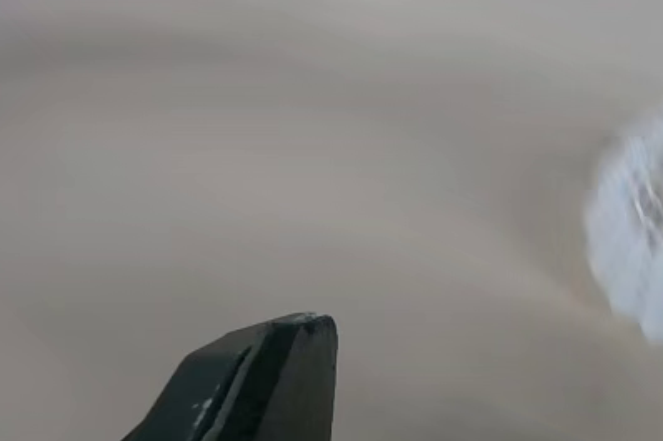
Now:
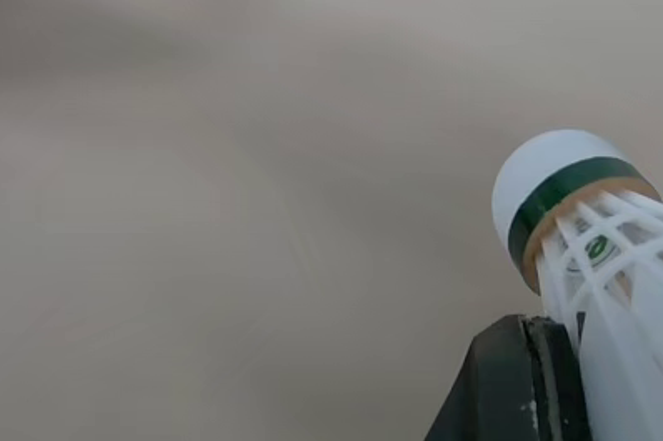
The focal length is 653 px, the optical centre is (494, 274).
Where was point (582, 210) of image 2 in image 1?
moved
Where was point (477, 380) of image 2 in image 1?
on the gripper
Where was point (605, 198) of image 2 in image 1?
moved
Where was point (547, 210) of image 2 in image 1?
moved
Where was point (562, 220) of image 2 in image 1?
moved
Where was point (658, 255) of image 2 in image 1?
moved
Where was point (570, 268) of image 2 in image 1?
moved
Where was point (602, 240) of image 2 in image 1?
moved
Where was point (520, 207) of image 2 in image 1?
moved
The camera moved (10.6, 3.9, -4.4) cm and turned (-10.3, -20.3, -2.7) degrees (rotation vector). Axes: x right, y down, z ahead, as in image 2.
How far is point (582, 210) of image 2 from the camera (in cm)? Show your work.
Same point in image 1: it moved, so can't triangulate
Estimated depth ≈ 9.4 cm
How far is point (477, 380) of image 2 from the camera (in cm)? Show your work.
Same point in image 1: it moves with the camera, so can't triangulate
Estimated depth ≈ 6.9 cm
